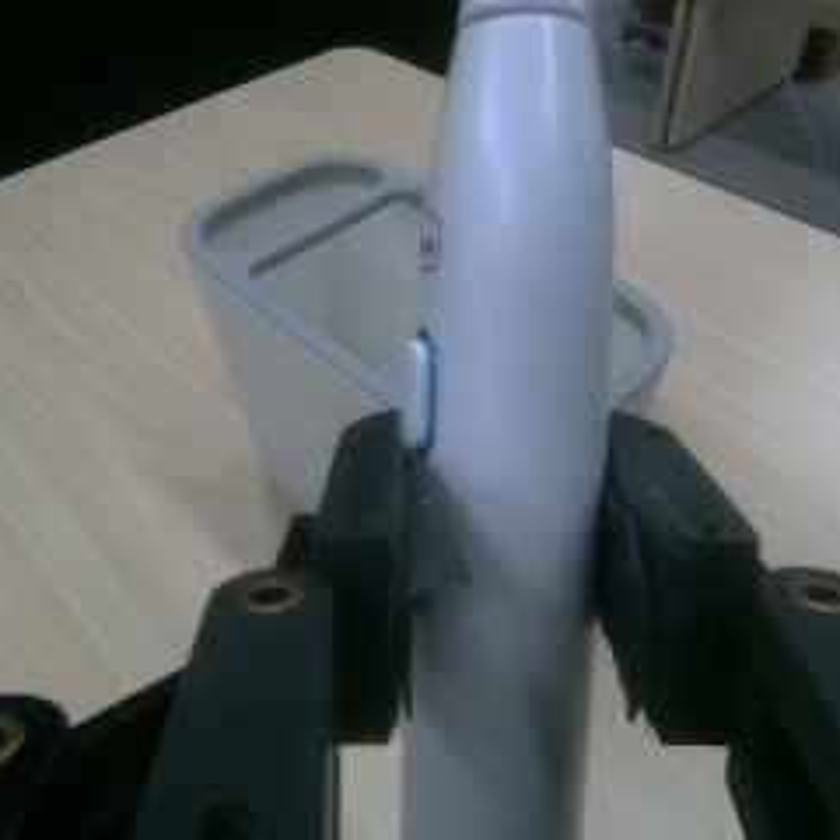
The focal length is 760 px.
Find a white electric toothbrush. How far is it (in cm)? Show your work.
Location: (505, 400)
Endpoints: (407, 417), (606, 423)
Span in the image = sqrt((606 - 407)**2 + (423 - 417)**2) = 199 px
Actual span ~ 2.3 cm
Depth = focal length * actual span / span in the image = 760 * 2.3 / 199 = 8.8 cm
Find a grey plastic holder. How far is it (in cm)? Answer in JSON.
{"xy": [302, 243], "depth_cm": 23.1}
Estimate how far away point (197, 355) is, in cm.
36.4
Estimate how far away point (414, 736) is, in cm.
9.6
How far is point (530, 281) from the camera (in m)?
0.08
